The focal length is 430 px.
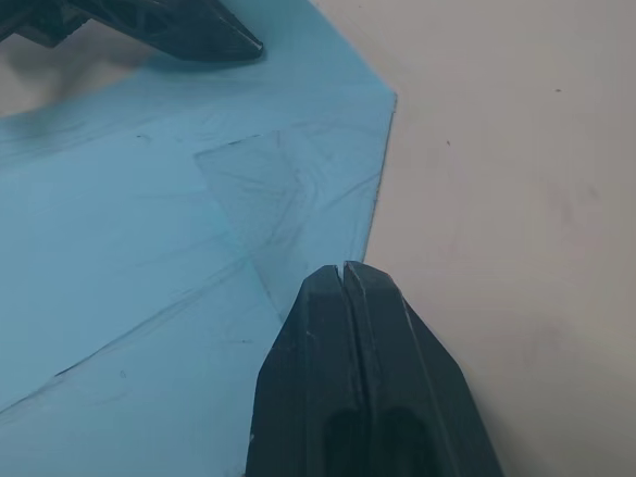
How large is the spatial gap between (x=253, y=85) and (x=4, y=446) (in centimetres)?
12.1

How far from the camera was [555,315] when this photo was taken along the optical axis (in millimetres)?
99

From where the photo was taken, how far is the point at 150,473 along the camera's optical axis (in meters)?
0.081

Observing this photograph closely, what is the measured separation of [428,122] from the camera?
0.132 meters

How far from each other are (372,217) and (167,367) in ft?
0.203

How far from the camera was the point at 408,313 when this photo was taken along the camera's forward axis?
0.073m

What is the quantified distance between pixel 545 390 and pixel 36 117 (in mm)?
170

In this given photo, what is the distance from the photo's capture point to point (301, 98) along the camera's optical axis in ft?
0.450

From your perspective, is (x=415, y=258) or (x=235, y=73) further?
(x=235, y=73)

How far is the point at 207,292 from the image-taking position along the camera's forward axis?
102 mm

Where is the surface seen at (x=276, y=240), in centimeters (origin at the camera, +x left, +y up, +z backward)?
(1.1, -0.1, -11.0)

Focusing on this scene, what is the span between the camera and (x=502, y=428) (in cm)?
8.8

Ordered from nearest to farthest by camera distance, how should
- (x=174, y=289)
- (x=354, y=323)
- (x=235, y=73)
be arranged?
(x=354, y=323) < (x=174, y=289) < (x=235, y=73)

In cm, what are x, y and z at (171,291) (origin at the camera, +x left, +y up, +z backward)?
(3.6, -1.3, -10.2)

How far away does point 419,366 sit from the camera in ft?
0.210

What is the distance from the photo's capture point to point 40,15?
5.28 inches

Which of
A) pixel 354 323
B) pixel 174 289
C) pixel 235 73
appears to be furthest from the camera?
pixel 235 73

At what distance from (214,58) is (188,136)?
0.037 meters

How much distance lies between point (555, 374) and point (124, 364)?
94 mm

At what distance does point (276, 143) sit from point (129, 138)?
4.8 centimetres

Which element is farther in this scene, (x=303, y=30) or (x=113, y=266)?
(x=303, y=30)

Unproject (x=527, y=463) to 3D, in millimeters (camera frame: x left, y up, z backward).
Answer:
(-41, -44, -84)

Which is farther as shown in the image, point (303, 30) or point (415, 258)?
point (303, 30)
